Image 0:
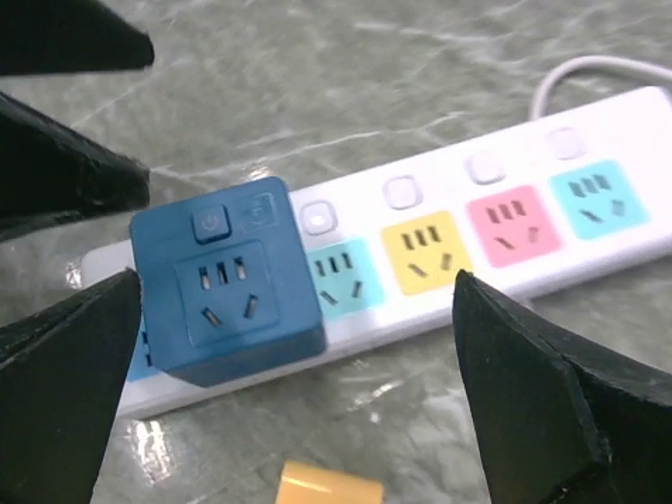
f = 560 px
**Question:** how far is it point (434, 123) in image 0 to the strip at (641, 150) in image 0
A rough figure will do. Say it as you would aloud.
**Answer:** Ten centimetres.

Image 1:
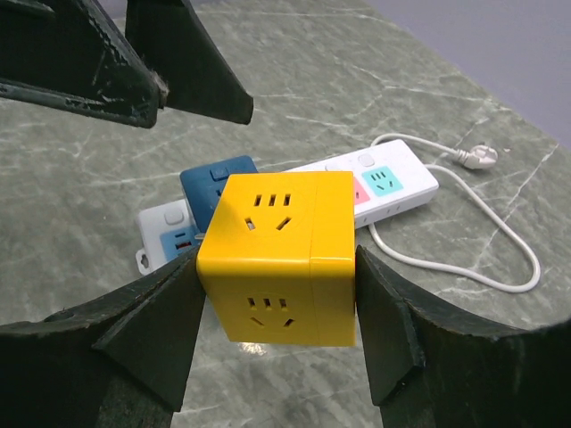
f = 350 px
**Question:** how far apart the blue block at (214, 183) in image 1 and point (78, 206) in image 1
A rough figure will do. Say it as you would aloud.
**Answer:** Seventeen centimetres.

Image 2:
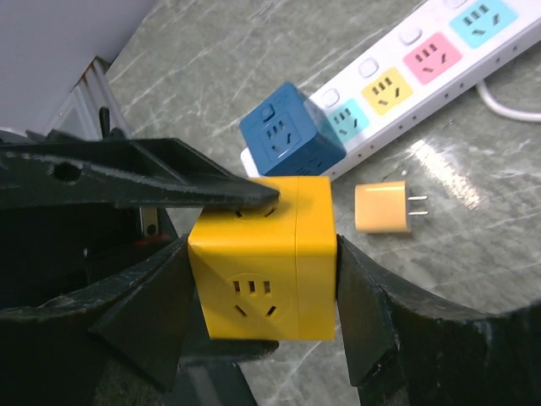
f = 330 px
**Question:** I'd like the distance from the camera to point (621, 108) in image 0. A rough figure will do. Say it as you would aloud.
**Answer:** Twenty-seven centimetres.

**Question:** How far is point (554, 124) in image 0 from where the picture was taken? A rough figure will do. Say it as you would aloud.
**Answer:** Twenty-seven centimetres.

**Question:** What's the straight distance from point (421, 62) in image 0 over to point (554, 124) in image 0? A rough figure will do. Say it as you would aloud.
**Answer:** Nine centimetres.

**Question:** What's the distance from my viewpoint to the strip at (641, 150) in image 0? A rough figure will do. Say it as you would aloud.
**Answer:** Twenty-seven centimetres.

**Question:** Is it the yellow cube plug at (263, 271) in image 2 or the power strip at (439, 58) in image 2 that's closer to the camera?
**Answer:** The yellow cube plug.

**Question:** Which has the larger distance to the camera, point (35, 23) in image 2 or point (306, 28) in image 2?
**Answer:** Point (35, 23) in image 2.

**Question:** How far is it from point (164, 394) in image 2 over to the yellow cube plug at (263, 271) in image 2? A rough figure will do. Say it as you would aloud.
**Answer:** Five centimetres.

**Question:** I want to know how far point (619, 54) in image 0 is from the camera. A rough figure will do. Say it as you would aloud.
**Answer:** Thirty-three centimetres.

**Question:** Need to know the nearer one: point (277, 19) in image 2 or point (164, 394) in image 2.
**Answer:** Point (164, 394) in image 2.

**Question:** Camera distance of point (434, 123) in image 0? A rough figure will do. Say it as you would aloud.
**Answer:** Thirty-one centimetres.

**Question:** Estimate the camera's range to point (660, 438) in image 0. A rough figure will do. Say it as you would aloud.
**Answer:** Six centimetres.

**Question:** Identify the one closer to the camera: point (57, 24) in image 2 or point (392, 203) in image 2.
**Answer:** Point (392, 203) in image 2.

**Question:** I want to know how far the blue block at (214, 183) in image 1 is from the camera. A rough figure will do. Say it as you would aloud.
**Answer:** Twenty-seven centimetres.

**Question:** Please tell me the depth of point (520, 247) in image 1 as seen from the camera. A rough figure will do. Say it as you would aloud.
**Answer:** Thirty-nine centimetres.

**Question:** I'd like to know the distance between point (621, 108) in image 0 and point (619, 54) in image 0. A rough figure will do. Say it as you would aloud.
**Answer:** Eight centimetres.

